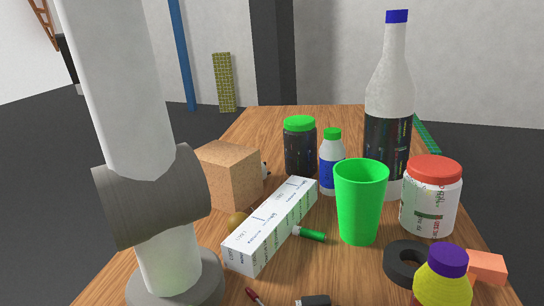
Operator: In this picture, how far from the camera is the plug seen at (253, 295) in meters? No need to be exact. Tell me briefly.
Robot: The camera is 0.37 m from the plug seen at (253, 295).
Operator: The jar seen at (430, 195) is how far from the camera in meters? No need to be exact. Tell me briefly.
Robot: 0.42 m, roughly.
Operator: From the camera, how far is the block seen at (487, 266) in meters? No need to be exact. Tell me briefly.
Robot: The camera is 0.37 m from the block seen at (487, 266).
Operator: Give me the depth of the surface at (508, 56). In meters, please. No need to be exact. Tell me briefly.
Robot: 2.19 m.
Operator: the depth at the surface at (329, 50) in meters? No need to be exact. Tell me briefly.
Robot: It's 2.73 m away.
